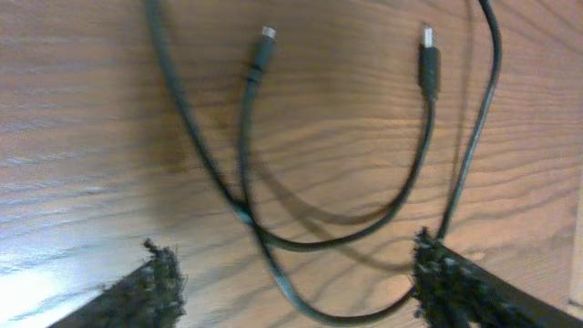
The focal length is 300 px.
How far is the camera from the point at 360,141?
180 millimetres

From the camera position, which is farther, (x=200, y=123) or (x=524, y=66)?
(x=524, y=66)

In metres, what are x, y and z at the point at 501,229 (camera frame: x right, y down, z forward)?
(0.185, 0.058, 0.255)

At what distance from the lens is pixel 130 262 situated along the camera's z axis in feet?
0.430

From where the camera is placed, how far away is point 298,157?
0.534 feet

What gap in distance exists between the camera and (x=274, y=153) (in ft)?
0.513

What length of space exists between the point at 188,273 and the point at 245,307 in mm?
38

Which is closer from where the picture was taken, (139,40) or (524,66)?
(139,40)

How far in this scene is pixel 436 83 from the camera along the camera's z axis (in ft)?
0.644

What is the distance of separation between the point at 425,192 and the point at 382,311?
8.7 cm

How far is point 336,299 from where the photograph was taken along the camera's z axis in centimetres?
18.3

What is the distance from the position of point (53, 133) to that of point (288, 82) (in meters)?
0.106

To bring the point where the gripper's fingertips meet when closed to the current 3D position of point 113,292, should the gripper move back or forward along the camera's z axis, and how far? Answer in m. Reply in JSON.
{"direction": "back", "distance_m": 0.026}

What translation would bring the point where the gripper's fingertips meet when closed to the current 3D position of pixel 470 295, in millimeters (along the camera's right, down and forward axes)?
(41, -5, -29)

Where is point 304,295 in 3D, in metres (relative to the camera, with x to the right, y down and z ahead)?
(0.009, 0.078, 0.173)

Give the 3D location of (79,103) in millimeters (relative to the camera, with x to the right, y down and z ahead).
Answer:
(-84, -24, 117)

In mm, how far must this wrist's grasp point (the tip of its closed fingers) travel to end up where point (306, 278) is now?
85

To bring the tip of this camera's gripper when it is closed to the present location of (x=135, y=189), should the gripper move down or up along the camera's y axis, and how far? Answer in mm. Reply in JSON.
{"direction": "up", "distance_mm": 23}

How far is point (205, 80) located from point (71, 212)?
0.079 m

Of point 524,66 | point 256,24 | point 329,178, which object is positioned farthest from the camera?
point 524,66

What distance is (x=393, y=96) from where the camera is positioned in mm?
188

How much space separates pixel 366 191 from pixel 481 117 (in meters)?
0.120

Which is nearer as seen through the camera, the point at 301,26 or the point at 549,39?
the point at 301,26

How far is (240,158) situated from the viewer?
14.6 centimetres

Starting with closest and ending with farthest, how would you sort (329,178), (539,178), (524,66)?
1. (329,178)
2. (524,66)
3. (539,178)

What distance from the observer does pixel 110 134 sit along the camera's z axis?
0.123 metres

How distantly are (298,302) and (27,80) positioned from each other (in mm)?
162
